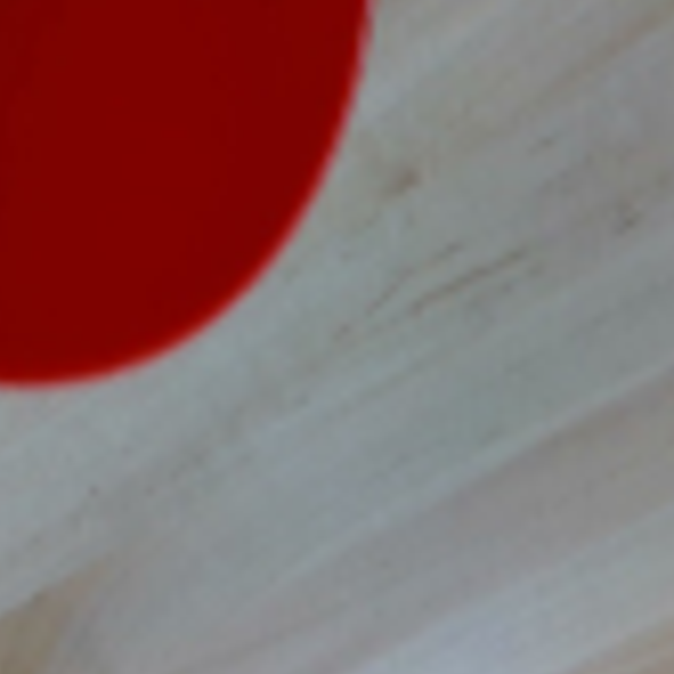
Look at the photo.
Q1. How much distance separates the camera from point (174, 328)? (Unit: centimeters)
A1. About 12.0 centimeters.

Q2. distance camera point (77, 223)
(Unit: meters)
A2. About 0.128 meters.

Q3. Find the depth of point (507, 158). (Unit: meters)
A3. About 0.208 meters.

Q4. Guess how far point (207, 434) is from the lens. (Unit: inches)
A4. About 9.4 inches.

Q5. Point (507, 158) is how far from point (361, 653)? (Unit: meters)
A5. About 0.128 meters.

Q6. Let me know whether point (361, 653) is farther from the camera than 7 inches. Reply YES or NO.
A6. YES.

